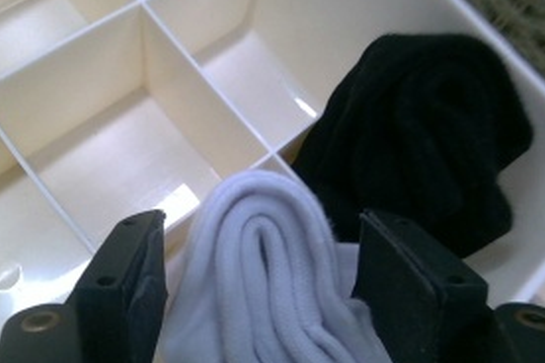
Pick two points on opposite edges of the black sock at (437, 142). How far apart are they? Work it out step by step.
Physical size ~ 5.9 cm
Edge pixels: (312, 125), (519, 153)
Apparent size = sqrt((519 - 312)**2 + (153 - 125)**2) = 209 px
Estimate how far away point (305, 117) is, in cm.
18.5
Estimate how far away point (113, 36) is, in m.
0.136
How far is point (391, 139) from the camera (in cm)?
11.3
